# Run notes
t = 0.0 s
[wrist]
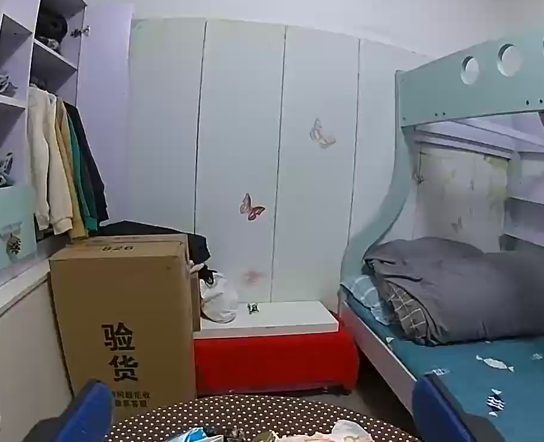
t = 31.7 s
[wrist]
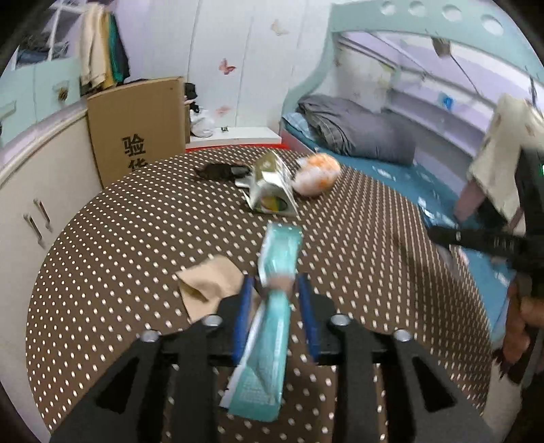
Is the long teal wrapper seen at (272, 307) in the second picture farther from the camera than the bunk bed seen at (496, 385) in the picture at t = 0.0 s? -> no
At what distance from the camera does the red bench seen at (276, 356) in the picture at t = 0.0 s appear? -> 1.56 metres
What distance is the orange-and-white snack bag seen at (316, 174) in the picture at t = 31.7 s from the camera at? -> 0.24 metres
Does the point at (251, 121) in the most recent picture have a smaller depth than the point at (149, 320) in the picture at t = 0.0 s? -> no
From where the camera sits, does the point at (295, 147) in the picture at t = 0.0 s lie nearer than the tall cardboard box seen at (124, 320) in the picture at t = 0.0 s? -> no
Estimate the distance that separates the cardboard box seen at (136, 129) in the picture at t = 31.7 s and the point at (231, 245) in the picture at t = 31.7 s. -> 0.85 metres
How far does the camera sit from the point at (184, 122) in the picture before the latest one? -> 1.72 metres
